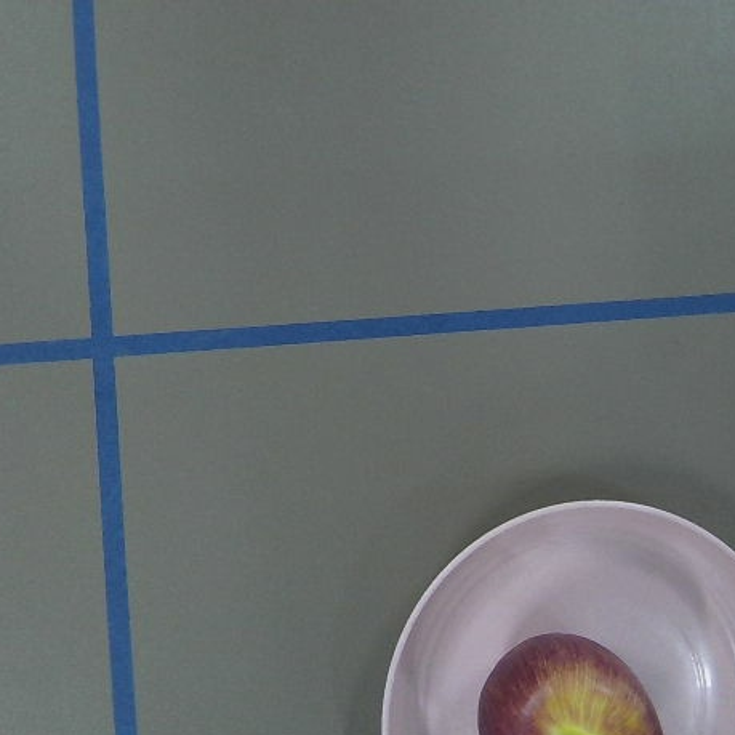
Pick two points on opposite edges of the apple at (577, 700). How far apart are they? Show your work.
Physical size ≈ 7.1 cm
Endpoints: (479, 700), (649, 700)
Apparent size = 649 − 479 = 170 px
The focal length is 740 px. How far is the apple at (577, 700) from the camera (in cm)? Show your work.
Distance = focal length × physical size ÷ apparent size = 740 × 7.1 ÷ 170 = 30.9 cm
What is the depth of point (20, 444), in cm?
36.0
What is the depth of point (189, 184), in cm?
37.2
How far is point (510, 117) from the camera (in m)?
0.385
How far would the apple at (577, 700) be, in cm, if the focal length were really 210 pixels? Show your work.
Distance = focal length × physical size ÷ apparent size = 210 × 7.1 ÷ 170 = 8.8 cm
